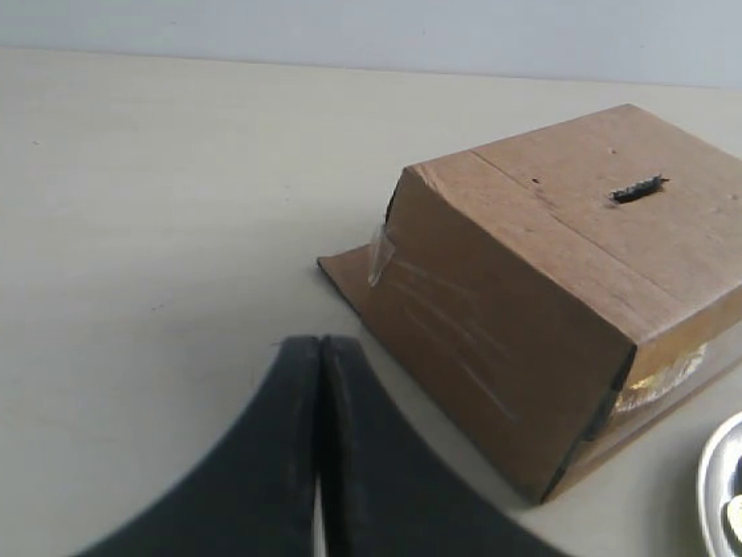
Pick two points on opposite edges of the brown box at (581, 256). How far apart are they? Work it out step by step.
True span ~ 21.2 cm
Edge pixels: (421, 382), (718, 151)
Span in the image = sqrt((718 - 421)**2 + (382 - 151)**2) = 376 px
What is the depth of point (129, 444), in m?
0.294
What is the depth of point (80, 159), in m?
0.476
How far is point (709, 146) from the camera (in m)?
0.376
